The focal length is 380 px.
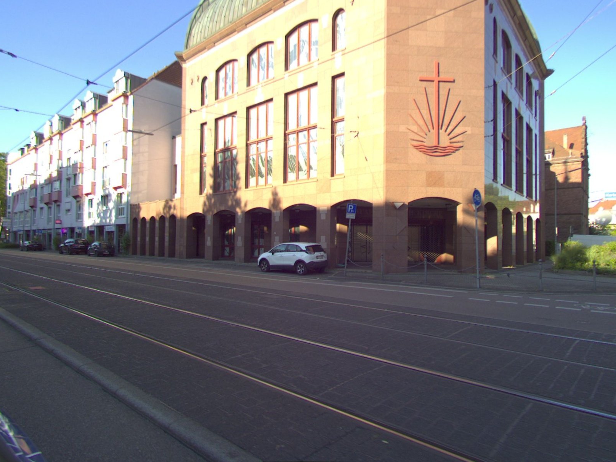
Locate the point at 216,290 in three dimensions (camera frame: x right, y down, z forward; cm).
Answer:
(-369, 233, 1551)

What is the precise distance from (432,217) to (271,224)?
1024 centimetres

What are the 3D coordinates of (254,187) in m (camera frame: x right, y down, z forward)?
(-3.53, -2.79, 25.42)

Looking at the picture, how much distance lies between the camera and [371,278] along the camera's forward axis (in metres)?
20.3

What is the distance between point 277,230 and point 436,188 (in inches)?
381

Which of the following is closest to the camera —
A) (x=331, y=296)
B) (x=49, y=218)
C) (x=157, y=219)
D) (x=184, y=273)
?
(x=331, y=296)

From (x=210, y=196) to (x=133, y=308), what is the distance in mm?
19115

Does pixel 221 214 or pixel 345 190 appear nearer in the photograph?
pixel 345 190

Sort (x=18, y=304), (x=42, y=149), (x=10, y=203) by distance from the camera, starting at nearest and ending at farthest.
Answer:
(x=18, y=304)
(x=42, y=149)
(x=10, y=203)

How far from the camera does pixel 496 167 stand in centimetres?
2168

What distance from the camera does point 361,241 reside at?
26.6 metres

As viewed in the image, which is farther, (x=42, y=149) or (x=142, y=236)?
(x=42, y=149)

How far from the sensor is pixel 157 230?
33877 mm

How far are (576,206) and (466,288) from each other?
5989cm

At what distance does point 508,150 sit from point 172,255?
1052 inches

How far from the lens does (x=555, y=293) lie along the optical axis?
1527cm

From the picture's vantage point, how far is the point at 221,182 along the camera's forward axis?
2816 centimetres

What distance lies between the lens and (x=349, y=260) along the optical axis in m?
26.2

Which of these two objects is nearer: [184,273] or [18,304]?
[18,304]

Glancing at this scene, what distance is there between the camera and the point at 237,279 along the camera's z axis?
22083 millimetres

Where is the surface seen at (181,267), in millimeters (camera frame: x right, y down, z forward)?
(-10103, 2821, 30691)

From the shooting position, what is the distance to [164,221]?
32928mm

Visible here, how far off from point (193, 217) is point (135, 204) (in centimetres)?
1193
